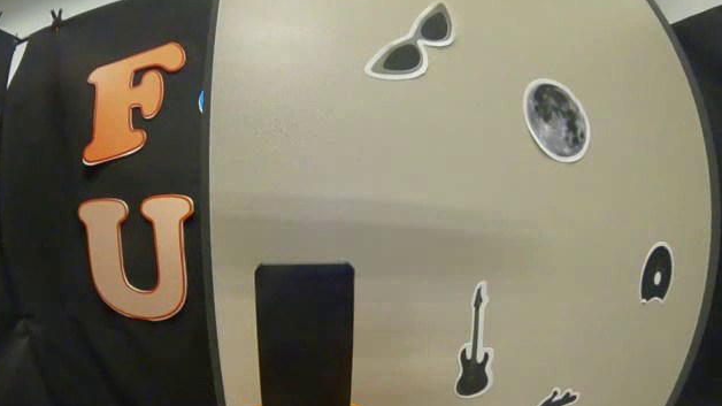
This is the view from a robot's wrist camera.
### Depth order question: does the dark upright handle at (306, 376) come after the guitar at (474, 344) going away from the camera? Answer yes or no.
no

### Compute the norm of the vector from the dark upright handle at (306, 376) to the point at (338, 346). [m]
0.016 m

### The point at (128, 107) — depth in m?
0.736 m

### Give me the difference in range between the point at (81, 362) and the point at (338, 346), the first being farther. [m]
0.545 m

### Camera distance of the shoe cabinet door at (437, 204) in m?
0.165 m

### Distance of the point at (539, 198) from the lens in m?
0.172 m

### what depth is the point at (256, 71) at
[m]
0.155 m

### If I'm looking through this camera, how far away is the point at (521, 216) in m?
0.170 m

